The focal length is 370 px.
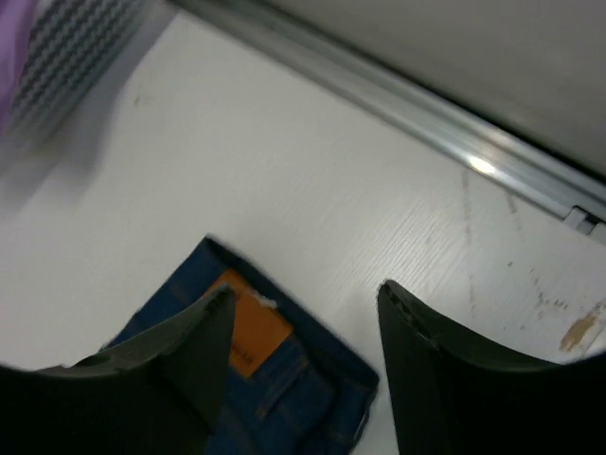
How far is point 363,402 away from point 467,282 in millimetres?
109

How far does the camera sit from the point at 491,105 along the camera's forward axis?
27.9 centimetres

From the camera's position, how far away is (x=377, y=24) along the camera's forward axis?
0.301 metres

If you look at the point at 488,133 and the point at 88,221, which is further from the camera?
the point at 88,221

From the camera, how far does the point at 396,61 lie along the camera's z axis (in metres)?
0.320

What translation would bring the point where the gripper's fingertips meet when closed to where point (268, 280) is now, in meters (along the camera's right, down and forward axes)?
(-0.029, 0.017, 0.149)

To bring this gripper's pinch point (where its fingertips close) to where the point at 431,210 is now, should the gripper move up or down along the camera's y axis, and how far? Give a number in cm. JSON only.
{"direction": "up", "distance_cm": 3.7}

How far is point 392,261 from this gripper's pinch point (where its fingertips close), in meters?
0.140

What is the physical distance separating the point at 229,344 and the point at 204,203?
0.217 meters

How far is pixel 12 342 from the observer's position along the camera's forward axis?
37.3cm

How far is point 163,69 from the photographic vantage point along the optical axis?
0.376 metres

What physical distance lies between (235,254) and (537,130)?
249 mm

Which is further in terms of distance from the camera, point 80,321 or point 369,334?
point 80,321

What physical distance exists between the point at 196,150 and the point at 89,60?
16.4 cm

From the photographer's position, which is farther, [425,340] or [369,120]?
[369,120]

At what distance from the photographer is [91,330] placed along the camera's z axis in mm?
346

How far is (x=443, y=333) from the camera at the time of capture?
8.9 centimetres

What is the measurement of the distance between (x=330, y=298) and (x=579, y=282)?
0.164 metres

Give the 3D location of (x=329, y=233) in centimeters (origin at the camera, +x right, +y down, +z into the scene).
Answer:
(1.7, 0.3, 29.1)

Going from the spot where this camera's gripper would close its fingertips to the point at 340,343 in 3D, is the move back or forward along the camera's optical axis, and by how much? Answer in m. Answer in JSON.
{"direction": "forward", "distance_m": 0.125}

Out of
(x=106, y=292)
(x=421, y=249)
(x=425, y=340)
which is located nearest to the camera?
(x=425, y=340)

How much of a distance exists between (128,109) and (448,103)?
1.018ft

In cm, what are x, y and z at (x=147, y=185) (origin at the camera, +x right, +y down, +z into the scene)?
(-15.4, -4.3, 35.6)

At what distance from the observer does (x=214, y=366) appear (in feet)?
0.368

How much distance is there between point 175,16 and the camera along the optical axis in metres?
0.385

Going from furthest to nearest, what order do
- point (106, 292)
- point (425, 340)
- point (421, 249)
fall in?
point (106, 292)
point (421, 249)
point (425, 340)

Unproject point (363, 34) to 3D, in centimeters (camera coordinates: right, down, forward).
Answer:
(4.8, -17.0, 32.1)
